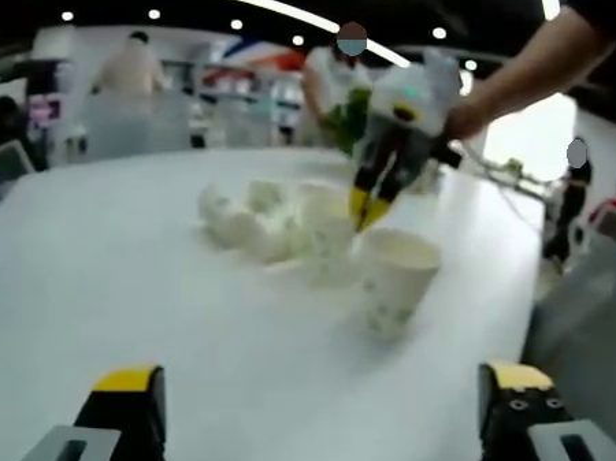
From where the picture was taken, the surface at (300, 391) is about 8 inches away.
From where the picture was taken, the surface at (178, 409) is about 6 inches away.
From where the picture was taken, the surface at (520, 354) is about 9 inches away.
